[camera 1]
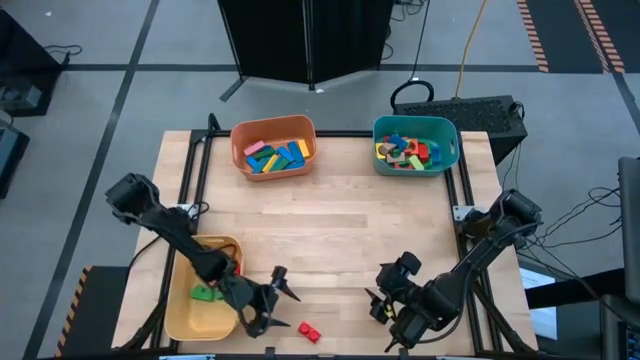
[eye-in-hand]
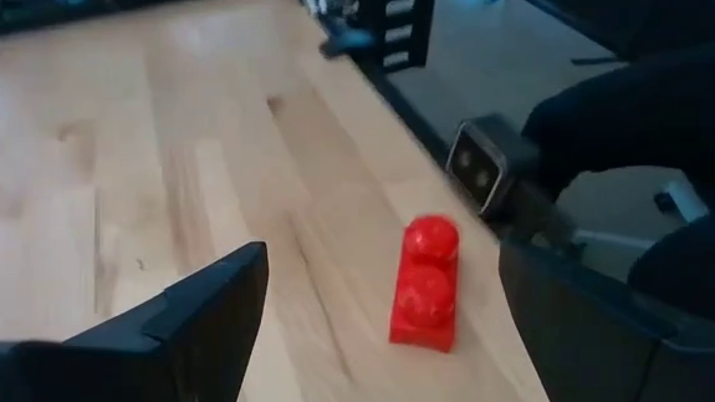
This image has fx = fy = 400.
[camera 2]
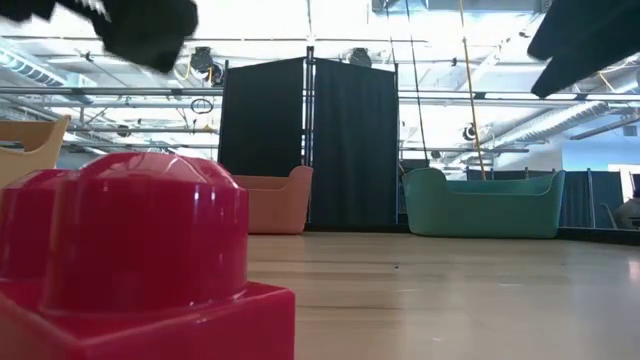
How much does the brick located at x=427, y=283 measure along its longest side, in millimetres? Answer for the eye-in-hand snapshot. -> About 66 mm
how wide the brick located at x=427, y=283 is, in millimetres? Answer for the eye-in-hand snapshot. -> About 29 mm
